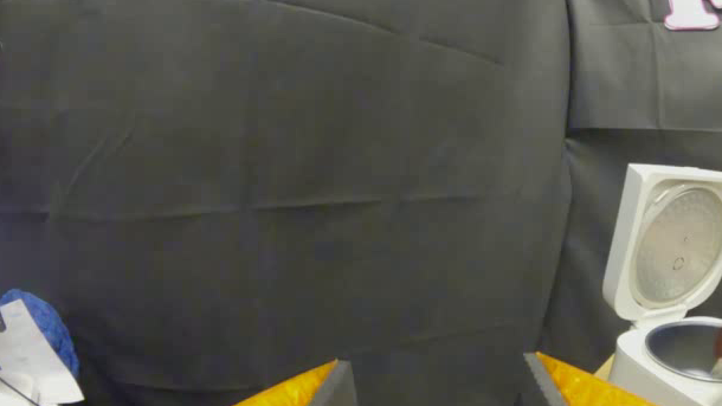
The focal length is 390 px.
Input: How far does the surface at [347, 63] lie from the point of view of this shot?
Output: 71.7 centimetres or so.
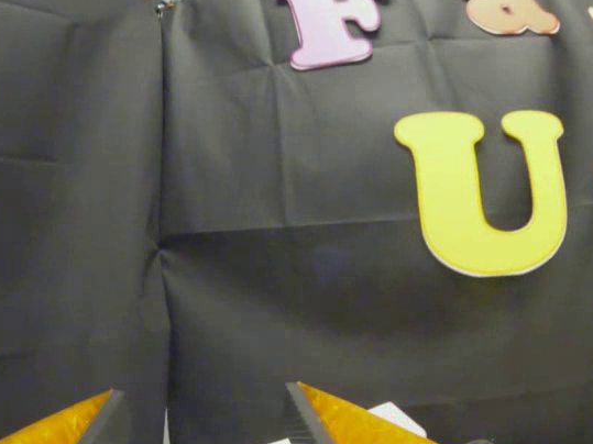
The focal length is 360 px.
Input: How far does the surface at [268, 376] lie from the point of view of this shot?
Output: 66.8 centimetres or so.
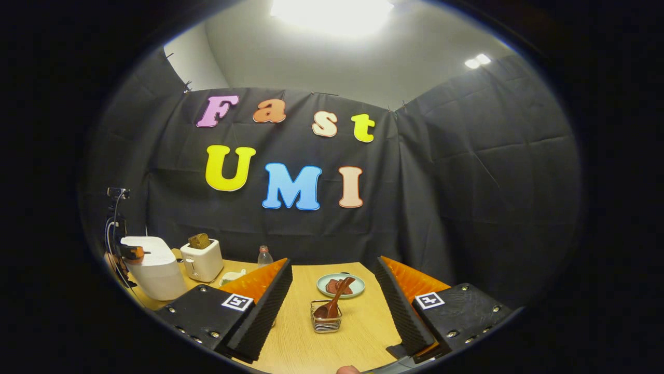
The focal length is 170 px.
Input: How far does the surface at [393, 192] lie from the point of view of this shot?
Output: 114.7 centimetres or so.
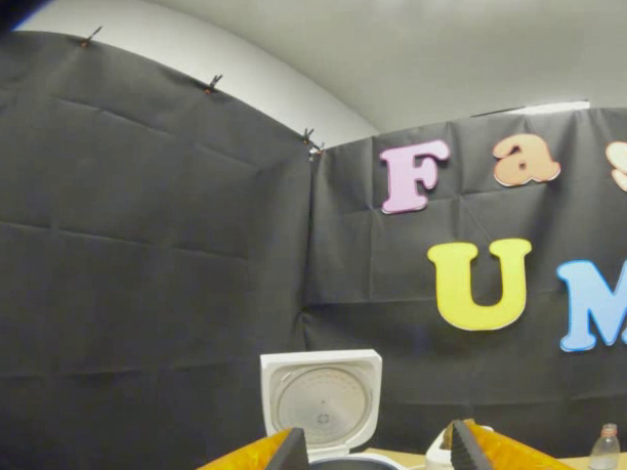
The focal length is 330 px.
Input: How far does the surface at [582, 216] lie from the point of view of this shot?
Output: 80.5 centimetres or so.
